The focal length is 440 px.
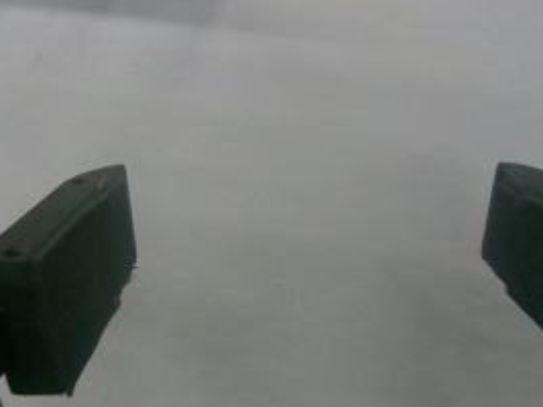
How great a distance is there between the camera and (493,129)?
147mm

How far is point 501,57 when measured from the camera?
161 mm

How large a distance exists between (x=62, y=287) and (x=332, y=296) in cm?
7.5

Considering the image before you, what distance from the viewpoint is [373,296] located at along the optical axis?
0.407ft

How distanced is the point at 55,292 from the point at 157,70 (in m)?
0.112

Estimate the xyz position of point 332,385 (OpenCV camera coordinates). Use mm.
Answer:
(16, 47, 114)

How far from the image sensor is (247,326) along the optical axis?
12.2 centimetres

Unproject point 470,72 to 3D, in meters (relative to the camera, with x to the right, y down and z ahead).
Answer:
(0.073, -0.048, 0.159)

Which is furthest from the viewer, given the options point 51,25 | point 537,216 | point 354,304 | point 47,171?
point 51,25

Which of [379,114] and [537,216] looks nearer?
[537,216]

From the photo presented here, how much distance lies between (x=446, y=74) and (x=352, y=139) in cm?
4.6

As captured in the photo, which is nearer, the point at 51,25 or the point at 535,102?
the point at 535,102

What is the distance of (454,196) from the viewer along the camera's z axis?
136 millimetres

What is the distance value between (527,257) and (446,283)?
0.044 meters

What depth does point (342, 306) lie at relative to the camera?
123 mm

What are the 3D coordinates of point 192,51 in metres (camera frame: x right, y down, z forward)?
(-0.030, -0.057, 0.164)

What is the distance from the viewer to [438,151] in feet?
0.472

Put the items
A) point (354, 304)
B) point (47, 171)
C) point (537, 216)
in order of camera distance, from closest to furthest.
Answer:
point (537, 216) < point (354, 304) < point (47, 171)

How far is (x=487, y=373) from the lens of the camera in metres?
0.114

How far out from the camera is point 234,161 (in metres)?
0.143

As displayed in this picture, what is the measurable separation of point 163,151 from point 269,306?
0.062 meters

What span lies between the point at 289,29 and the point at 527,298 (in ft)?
0.416

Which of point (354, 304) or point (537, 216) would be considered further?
point (354, 304)
